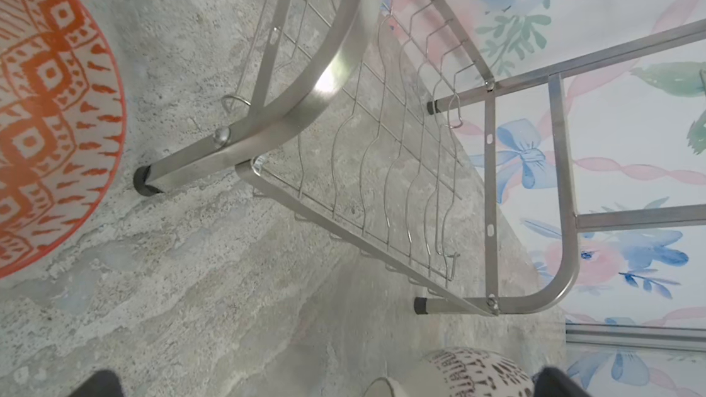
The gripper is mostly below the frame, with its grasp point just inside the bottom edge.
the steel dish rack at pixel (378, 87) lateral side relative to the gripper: right
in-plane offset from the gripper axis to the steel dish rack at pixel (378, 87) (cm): right 5.8, down 6.1
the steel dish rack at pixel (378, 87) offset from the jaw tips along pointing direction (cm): 37.2
